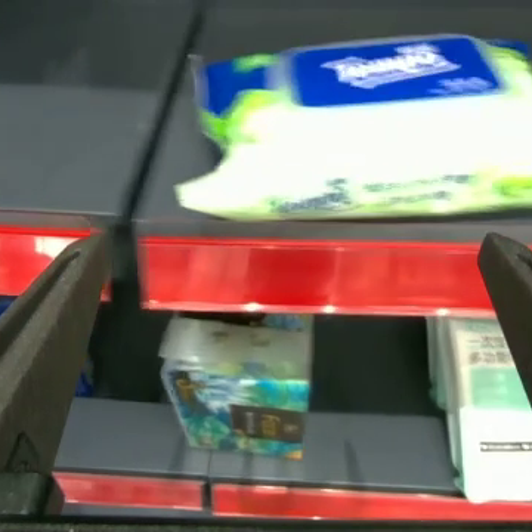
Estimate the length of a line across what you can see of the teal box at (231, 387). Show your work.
Physical size ≈ 13.6 cm
Opposite edges: (166, 387), (309, 387)
Size in the image = 309 - 166 = 143 px
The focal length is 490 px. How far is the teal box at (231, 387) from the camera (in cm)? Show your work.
Distance from the camera = focal length · physical size / size in the image = 490 · 13.6 / 143 = 46.6 cm
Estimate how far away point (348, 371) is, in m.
0.65
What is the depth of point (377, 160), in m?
0.21
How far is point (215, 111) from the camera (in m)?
0.26
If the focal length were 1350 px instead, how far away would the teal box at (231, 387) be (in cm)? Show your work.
Distance from the camera = focal length · physical size / size in the image = 1350 · 13.6 / 143 = 128.4 cm
